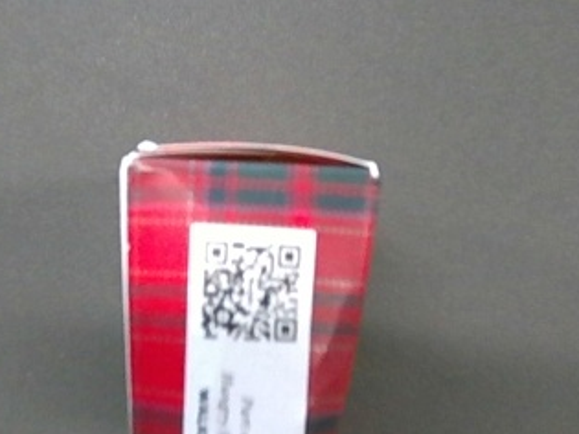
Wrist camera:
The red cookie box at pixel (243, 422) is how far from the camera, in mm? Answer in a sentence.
Looking through the camera, the red cookie box at pixel (243, 422) is about 108mm away.
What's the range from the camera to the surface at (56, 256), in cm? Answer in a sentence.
The surface at (56, 256) lies at roughly 20.6cm from the camera.
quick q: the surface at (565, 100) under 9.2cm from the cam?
No.
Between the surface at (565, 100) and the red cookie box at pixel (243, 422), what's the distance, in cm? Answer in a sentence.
The segment joining the surface at (565, 100) and the red cookie box at pixel (243, 422) has a length of 15.3cm.
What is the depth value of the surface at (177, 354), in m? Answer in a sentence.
The camera is separated from the surface at (177, 354) by 0.107m.
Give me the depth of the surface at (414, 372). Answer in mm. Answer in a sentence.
The range from the camera to the surface at (414, 372) is 215mm.
